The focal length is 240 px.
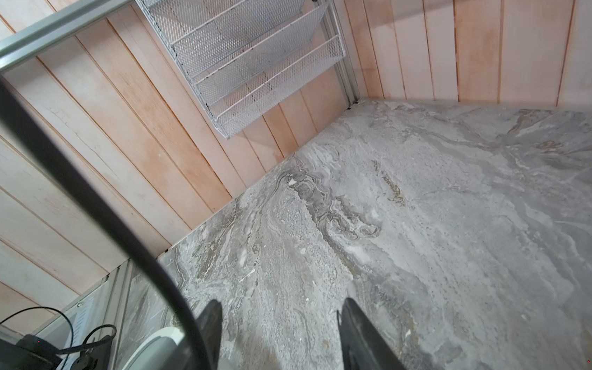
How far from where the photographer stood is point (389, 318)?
24.5 cm

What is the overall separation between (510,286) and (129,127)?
0.66 metres

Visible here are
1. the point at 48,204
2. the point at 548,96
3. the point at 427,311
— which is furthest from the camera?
the point at 48,204

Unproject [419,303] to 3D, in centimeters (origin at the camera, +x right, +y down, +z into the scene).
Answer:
(12.0, 10.8, 24.4)

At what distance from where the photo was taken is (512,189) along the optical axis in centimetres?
28.9

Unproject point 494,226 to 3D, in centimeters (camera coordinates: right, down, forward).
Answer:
(20.9, 4.1, 26.7)

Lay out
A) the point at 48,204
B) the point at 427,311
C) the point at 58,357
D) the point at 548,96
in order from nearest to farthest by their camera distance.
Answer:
the point at 427,311
the point at 58,357
the point at 548,96
the point at 48,204

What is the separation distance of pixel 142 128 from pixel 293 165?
354mm

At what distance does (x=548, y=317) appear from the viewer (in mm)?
202

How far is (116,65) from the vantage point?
455 millimetres

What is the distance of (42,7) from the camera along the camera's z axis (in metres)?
0.38

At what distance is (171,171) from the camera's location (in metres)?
0.56

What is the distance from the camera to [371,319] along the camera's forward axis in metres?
0.25

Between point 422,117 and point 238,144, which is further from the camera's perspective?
point 238,144

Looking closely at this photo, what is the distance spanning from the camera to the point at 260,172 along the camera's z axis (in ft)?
2.22

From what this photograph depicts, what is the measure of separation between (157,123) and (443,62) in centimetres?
61.2

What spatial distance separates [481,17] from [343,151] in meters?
0.29

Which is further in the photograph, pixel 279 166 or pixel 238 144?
pixel 238 144

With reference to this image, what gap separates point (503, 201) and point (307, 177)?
29.5cm

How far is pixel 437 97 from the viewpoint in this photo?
20.37 inches

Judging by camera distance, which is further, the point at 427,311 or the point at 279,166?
the point at 279,166

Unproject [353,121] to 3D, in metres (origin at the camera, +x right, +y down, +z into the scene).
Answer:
(0.138, -0.148, 0.583)

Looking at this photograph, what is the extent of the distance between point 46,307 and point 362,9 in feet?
3.24
